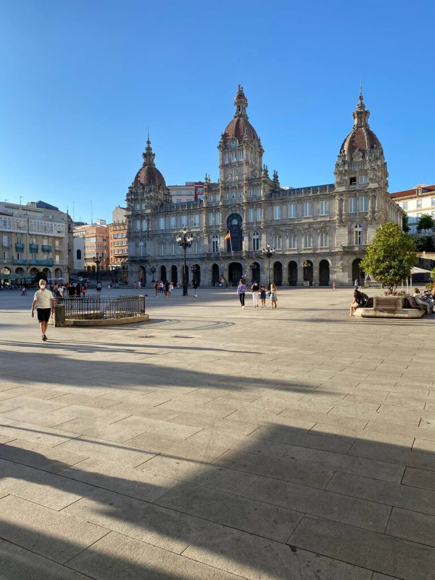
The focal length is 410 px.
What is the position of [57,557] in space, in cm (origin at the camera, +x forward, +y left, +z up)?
(269, 104, -174)

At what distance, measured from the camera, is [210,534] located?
2.92 meters

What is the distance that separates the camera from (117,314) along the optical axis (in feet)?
52.5

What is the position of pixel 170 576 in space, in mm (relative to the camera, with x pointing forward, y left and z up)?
(2516, 289, -1750)

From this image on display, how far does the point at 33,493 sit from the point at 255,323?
12.5 metres

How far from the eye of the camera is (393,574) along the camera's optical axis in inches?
99.3

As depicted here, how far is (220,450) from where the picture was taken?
4.25 meters

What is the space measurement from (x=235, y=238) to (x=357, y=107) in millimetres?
26596

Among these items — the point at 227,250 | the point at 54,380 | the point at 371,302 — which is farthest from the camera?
the point at 227,250

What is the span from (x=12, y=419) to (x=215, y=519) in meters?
3.35

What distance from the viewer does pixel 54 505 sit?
3.27 metres

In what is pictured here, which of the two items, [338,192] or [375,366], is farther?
[338,192]

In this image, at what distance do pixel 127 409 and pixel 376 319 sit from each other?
13.4 metres

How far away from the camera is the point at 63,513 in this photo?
3.17 m

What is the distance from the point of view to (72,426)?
4941mm

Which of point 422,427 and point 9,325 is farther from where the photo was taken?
point 9,325

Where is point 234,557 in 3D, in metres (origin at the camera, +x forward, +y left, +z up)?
(2.68, -0.11, -1.74)

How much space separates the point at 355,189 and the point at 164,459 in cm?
5901

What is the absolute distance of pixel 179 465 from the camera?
394 cm

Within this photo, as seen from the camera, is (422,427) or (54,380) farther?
(54,380)

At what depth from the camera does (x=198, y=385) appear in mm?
6750

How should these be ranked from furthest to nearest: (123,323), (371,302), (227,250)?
(227,250) → (371,302) → (123,323)

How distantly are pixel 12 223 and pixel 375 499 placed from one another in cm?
7914
